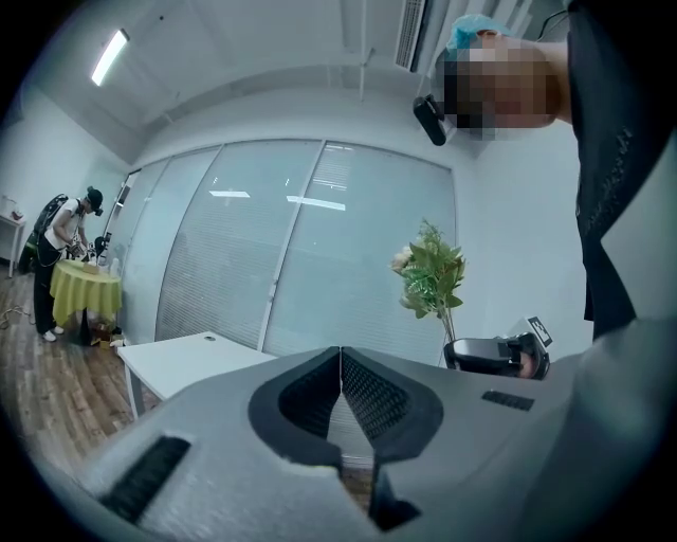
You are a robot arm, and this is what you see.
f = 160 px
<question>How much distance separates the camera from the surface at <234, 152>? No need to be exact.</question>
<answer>43 inches</answer>
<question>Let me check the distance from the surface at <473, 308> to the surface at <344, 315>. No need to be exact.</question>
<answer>33 inches</answer>
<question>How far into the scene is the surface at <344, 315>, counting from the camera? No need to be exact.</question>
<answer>33 inches</answer>
